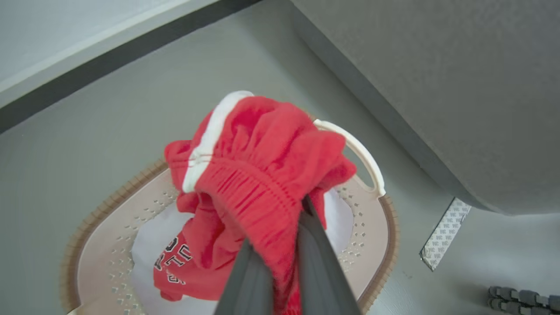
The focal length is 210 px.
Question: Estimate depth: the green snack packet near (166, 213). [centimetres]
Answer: This photo doesn't show any green snack packet.

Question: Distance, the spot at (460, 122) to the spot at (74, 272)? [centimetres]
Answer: approx. 44.2cm

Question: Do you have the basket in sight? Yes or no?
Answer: yes

